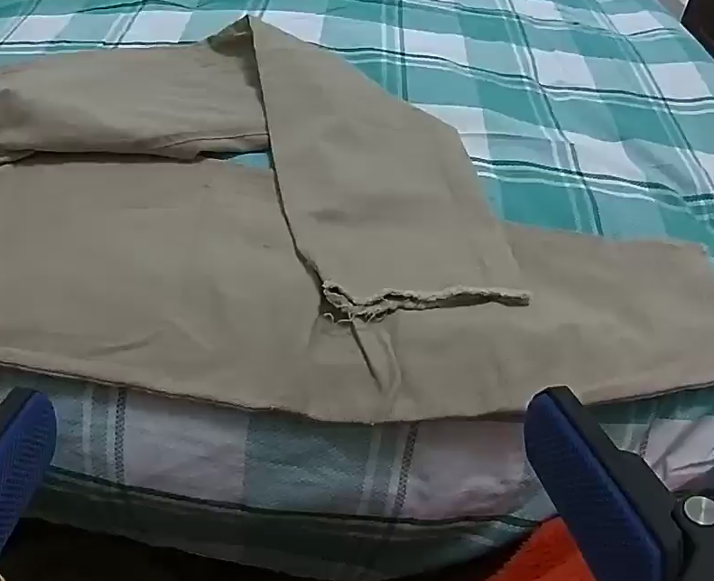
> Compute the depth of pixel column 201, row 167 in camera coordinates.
430mm
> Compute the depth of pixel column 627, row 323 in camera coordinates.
355mm
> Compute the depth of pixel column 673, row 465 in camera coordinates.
326mm
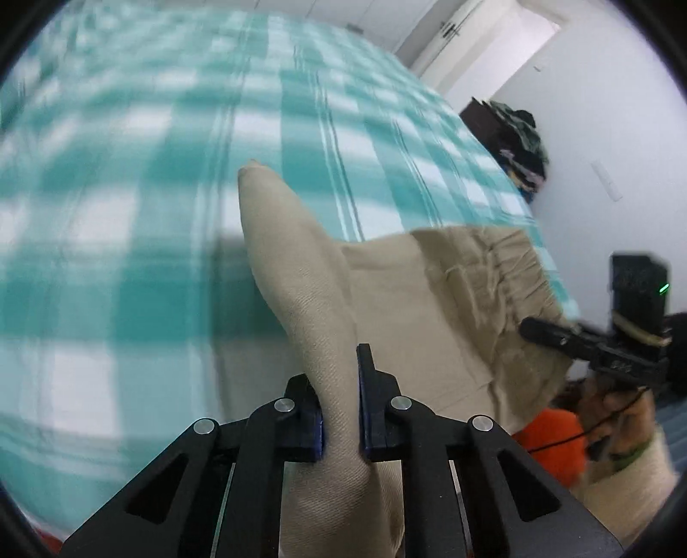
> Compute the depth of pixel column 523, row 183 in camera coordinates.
1447mm
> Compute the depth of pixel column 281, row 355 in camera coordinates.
221mm
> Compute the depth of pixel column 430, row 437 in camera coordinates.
60mm
